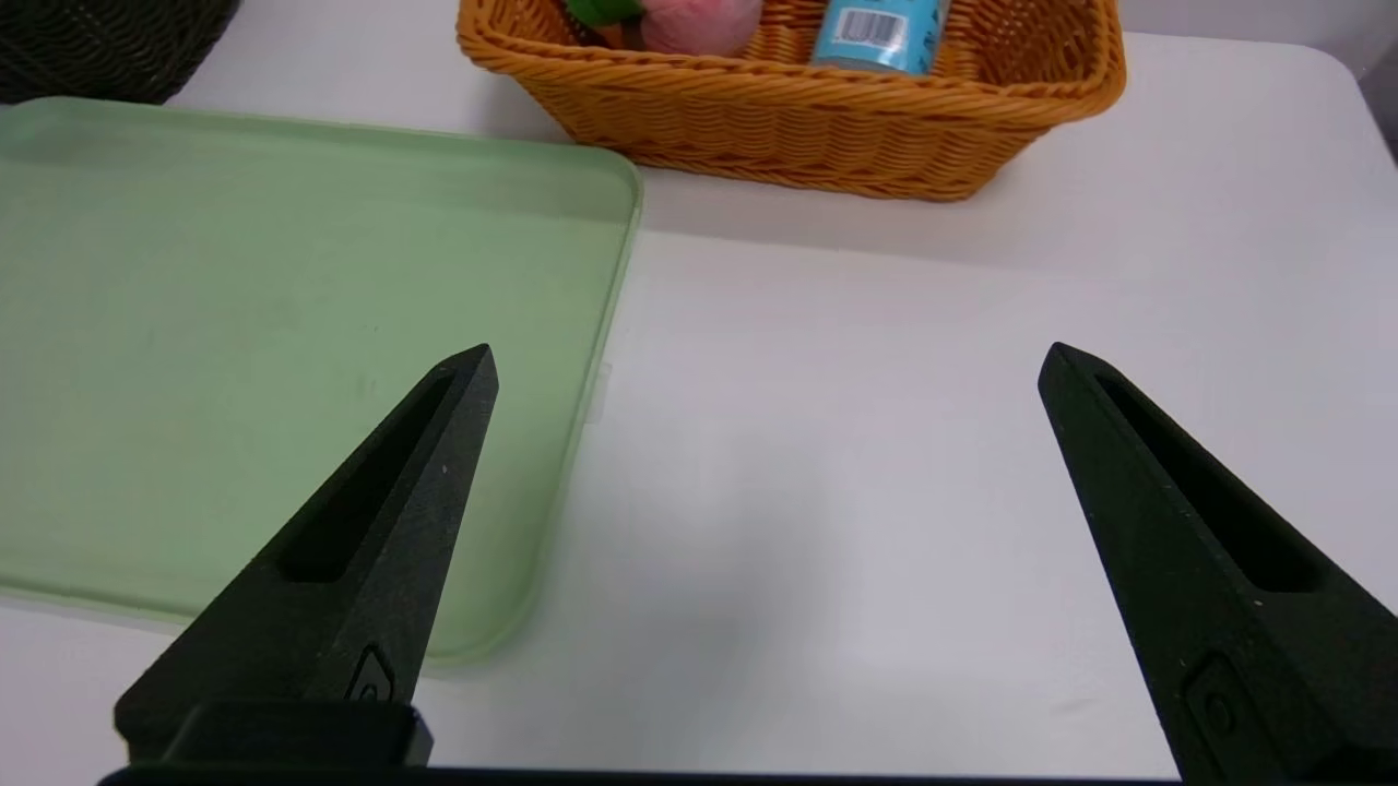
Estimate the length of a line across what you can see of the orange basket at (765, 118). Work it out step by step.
Real size ≈ 25.6 cm
Edge pixels: (537, 100), (1114, 100)
Apparent size = 1114 - 537 = 577 px
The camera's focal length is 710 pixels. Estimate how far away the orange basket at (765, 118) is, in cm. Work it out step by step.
Depth = focal length × real size / apparent size = 710 × 25.6 / 577 = 31.5 cm
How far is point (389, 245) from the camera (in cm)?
36.4
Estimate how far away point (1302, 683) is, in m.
0.062
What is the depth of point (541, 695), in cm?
25.6
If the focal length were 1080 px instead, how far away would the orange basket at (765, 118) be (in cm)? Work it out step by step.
Depth = focal length × real size / apparent size = 1080 × 25.6 / 577 = 47.9 cm
